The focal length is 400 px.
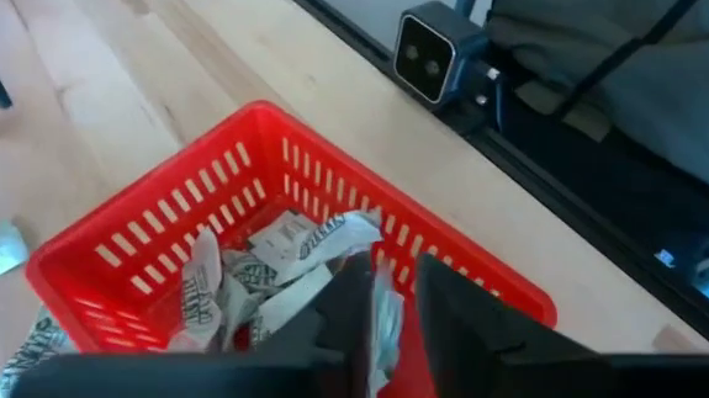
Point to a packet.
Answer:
(381, 314)

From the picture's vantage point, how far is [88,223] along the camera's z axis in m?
0.148

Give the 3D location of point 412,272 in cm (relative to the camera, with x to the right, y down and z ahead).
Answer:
(2.5, 3.2, 17.5)

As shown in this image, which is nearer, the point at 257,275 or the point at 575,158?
the point at 257,275

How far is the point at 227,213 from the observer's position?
0.645 feet

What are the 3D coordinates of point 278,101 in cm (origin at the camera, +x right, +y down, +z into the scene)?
(-5.0, -6.4, 26.3)

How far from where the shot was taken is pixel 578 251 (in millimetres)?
206

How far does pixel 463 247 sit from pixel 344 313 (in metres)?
0.085

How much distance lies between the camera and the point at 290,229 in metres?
0.201

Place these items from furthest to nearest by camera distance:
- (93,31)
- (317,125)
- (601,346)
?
(93,31), (317,125), (601,346)

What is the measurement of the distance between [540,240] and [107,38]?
327 mm

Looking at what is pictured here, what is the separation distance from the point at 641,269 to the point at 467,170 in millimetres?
101

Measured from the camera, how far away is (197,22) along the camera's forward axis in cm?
30.9

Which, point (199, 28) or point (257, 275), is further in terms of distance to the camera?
point (199, 28)

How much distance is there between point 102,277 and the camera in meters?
0.159

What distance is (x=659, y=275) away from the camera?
0.649 feet

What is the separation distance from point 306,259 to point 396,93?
146 mm

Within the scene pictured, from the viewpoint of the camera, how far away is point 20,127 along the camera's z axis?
24.7cm
